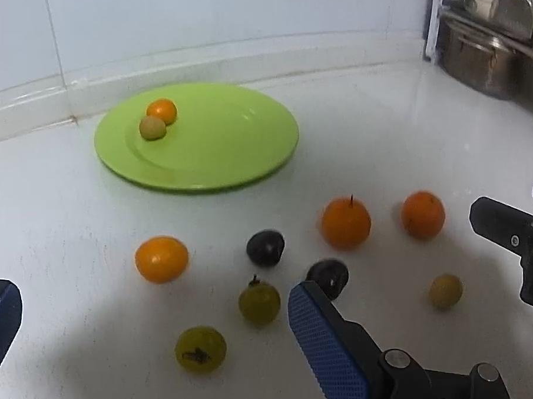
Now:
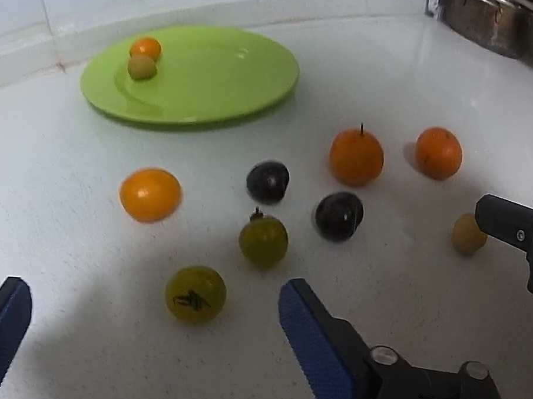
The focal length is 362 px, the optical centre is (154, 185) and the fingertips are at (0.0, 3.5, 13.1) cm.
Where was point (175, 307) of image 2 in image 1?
[183, 361]
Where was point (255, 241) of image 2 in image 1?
[252, 304]
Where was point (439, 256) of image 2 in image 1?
[417, 314]
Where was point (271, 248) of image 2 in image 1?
[266, 309]
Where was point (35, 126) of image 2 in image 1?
[51, 181]
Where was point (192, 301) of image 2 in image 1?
[198, 356]
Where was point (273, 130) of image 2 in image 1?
[273, 193]
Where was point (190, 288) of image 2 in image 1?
[196, 346]
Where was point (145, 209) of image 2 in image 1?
[157, 272]
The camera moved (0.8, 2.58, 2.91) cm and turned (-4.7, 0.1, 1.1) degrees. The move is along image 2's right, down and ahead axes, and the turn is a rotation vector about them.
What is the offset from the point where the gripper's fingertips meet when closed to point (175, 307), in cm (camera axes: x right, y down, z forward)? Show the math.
Same point in image 1: (183, 361)
Lens distortion: too large to triangulate
Depth ≈ 16.4 cm
Right of the camera ≈ 1.0 cm
Down from the camera ≈ 5.8 cm
From the fingertips = (right, down, depth) - fingertips = (1.0, 5.8, 16.4) - (0.0, 3.5, 13.1) = (1.0, 2.3, 3.3) cm
Is that point where the fingertips would close? no
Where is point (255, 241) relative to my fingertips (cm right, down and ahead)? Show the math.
Same point in image 1: (252, 304)
Lens distortion: too large to triangulate
Depth ≈ 18.1 cm
Right of the camera ≈ 5.2 cm
Down from the camera ≈ 2.9 cm
From the fingertips = (right, down, depth) - fingertips = (5.2, 2.9, 18.1) - (0.0, 3.5, 13.1) = (5.2, -0.6, 5.0) cm
Is that point where the fingertips would close? no
